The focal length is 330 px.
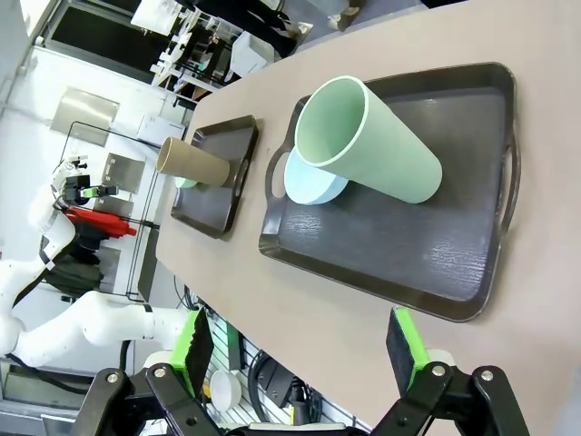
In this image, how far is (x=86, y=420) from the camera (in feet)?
0.23

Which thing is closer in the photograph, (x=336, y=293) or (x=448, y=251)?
(x=448, y=251)

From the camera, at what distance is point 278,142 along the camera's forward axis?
62.9cm

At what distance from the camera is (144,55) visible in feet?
11.87

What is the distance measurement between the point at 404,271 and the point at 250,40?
262.9 centimetres

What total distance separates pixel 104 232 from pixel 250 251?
3687 millimetres

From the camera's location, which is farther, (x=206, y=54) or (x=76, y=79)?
(x=76, y=79)

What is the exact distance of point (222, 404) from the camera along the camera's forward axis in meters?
0.77

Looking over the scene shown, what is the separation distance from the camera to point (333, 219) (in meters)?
0.47

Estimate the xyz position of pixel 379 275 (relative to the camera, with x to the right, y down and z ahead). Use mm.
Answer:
(104, 61, 390)

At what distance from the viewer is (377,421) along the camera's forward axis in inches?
13.57

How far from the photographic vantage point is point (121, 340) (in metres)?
0.85

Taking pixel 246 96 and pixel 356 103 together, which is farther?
pixel 246 96

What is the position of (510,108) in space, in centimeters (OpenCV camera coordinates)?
(22.7, -12.2, 27.8)

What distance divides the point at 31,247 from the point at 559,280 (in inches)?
174.10

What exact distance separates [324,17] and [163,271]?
294.9 cm

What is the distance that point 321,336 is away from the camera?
445 millimetres
